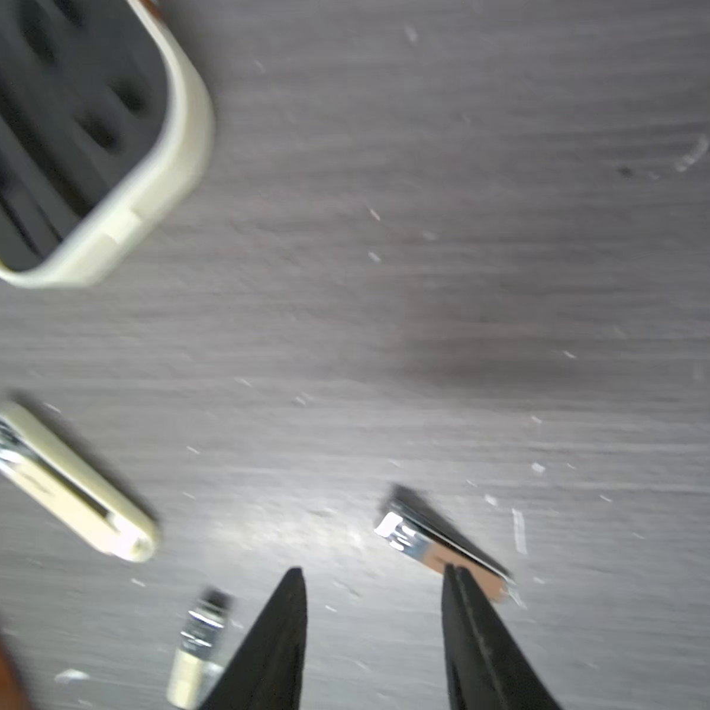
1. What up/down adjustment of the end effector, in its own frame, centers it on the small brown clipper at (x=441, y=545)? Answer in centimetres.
down 4.7
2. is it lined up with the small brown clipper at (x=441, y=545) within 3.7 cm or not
no
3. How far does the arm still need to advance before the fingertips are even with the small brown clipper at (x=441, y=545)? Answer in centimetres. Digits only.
5.0
